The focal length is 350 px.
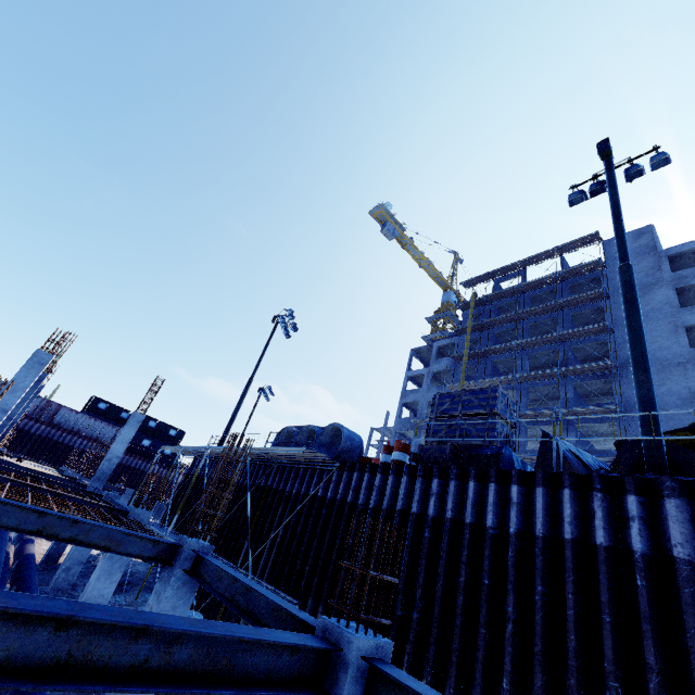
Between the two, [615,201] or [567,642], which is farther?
[615,201]

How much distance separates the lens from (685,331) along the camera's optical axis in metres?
27.5

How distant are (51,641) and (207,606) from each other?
13410mm

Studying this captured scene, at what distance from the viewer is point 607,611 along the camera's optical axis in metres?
5.48

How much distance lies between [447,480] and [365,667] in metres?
5.81

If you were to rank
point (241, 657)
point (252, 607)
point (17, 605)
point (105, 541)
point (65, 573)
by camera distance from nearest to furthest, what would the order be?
1. point (17, 605)
2. point (241, 657)
3. point (252, 607)
4. point (105, 541)
5. point (65, 573)

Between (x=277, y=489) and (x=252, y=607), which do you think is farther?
(x=277, y=489)

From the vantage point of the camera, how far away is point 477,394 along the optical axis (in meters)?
10.5

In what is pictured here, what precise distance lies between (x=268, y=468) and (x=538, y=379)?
28.9 metres

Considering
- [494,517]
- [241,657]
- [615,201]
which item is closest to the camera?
[241,657]

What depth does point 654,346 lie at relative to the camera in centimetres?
2847

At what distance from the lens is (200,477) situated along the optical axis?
771 inches

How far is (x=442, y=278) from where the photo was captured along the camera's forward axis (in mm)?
68125

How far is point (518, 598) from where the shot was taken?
253 inches

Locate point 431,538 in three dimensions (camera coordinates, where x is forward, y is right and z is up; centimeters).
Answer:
(820, 199, -450)

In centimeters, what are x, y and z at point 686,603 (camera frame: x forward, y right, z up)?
(497, 486, -366)

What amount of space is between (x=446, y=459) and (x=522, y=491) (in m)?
2.66

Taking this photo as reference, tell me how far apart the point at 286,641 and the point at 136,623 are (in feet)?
4.52

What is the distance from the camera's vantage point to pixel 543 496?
6988 millimetres

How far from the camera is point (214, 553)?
1420 cm

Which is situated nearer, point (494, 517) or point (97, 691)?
point (97, 691)

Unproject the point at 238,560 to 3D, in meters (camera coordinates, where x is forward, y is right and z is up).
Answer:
(13.21, -4.15, -8.11)

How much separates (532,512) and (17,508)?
9.34m
